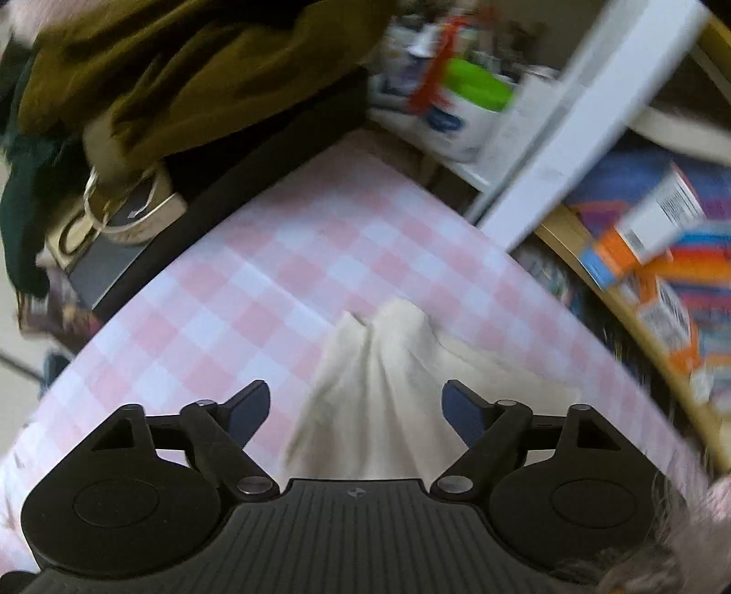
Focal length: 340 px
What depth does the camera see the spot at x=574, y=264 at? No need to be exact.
approx. 11in
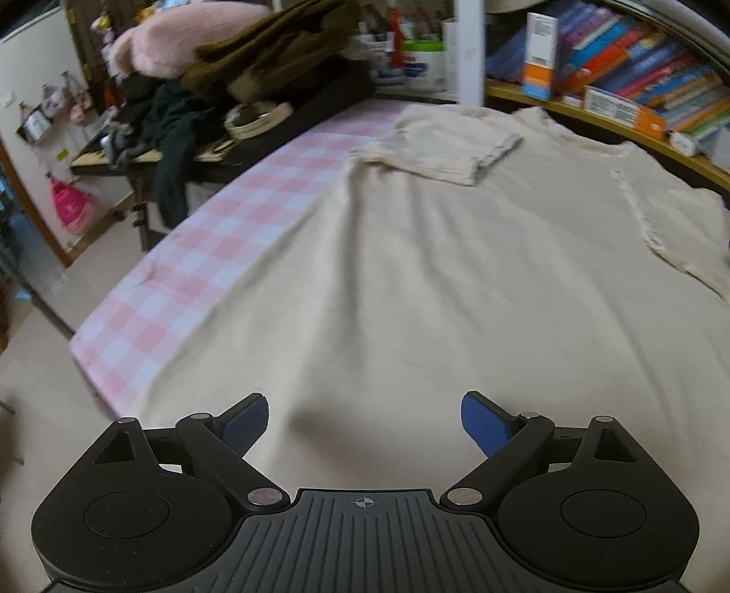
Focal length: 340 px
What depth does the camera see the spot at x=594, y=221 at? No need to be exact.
approx. 10in
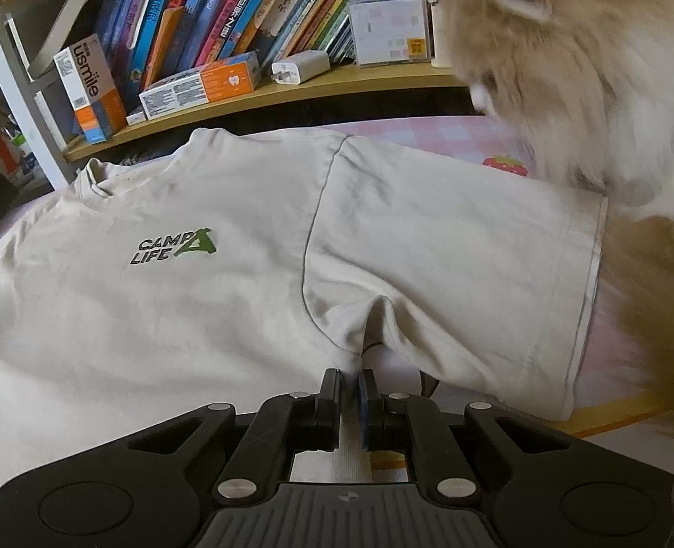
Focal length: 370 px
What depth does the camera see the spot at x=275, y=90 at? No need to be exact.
approx. 15in
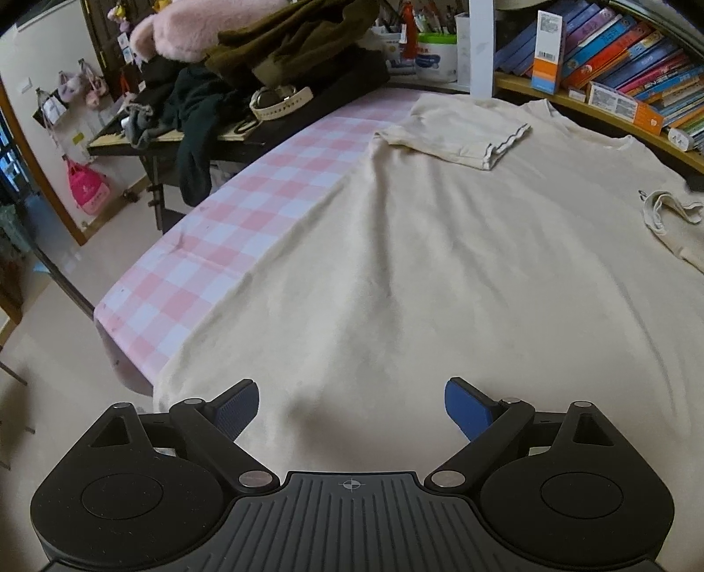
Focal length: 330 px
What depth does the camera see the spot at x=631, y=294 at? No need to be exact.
approx. 7in
